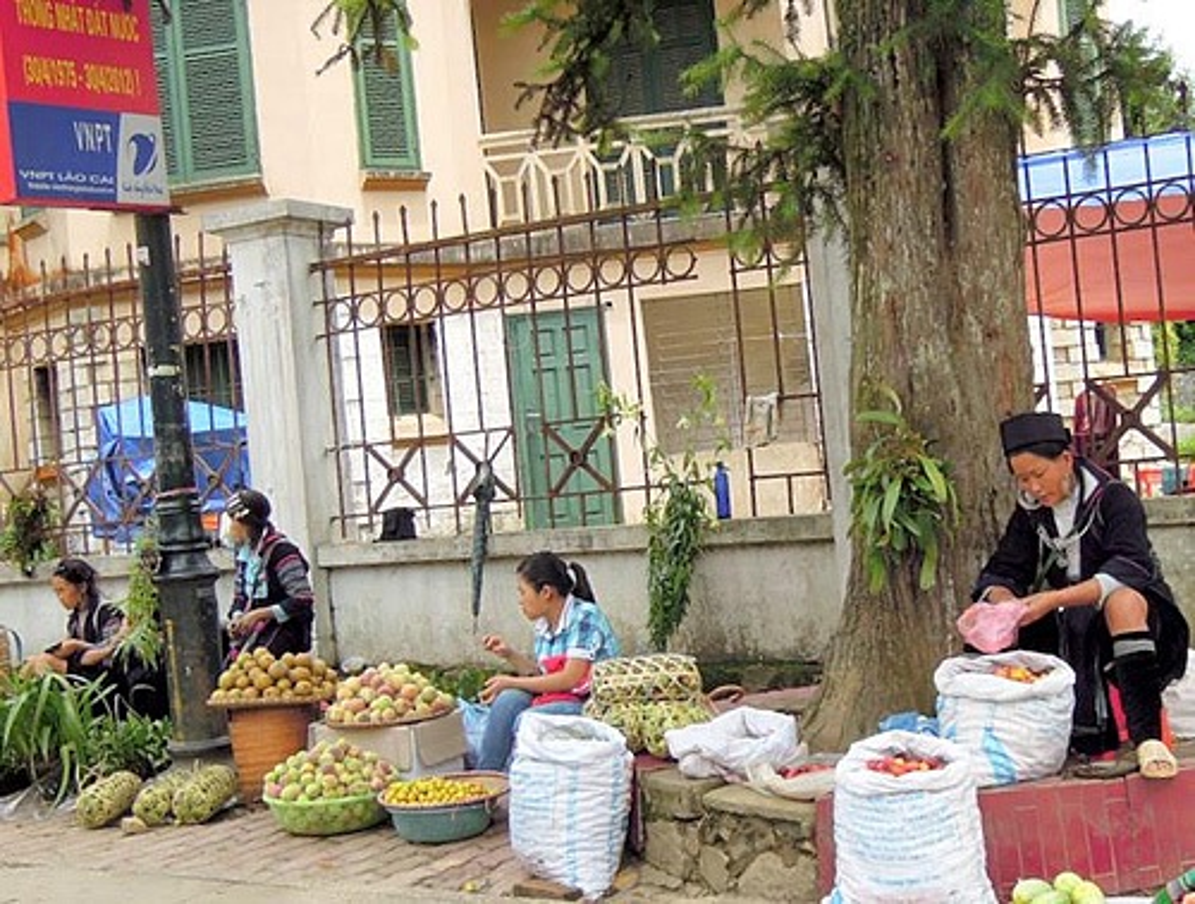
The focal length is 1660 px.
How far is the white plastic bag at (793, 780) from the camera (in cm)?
581.2
